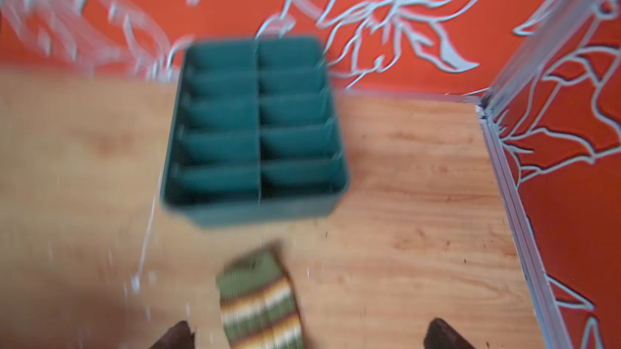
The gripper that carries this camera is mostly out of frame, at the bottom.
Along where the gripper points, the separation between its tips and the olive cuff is 7 inches.
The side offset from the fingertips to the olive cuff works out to 3 inches to the left.
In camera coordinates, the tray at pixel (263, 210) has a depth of 13 inches.
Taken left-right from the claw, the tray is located 2 inches to the left.
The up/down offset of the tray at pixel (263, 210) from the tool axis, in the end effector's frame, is 3 inches down.
